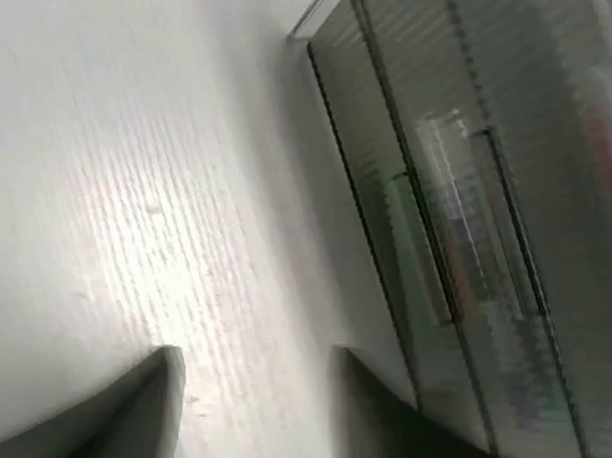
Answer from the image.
Input: By how much, and which way, is the stacked drawer fronts at <456, 230> off to the side of the gripper? Reply in plain English.
Output: With respect to the gripper tips, the lateral displacement of the stacked drawer fronts at <456, 230> is 7.5 centimetres right.
Input: How far should the end effector advance along its axis to be level with the stacked drawer fronts at <456, 230>? Reply in plain English.
Output: The forward offset of the stacked drawer fronts at <456, 230> from the gripper's fingertips along the approach axis is 8.3 centimetres.
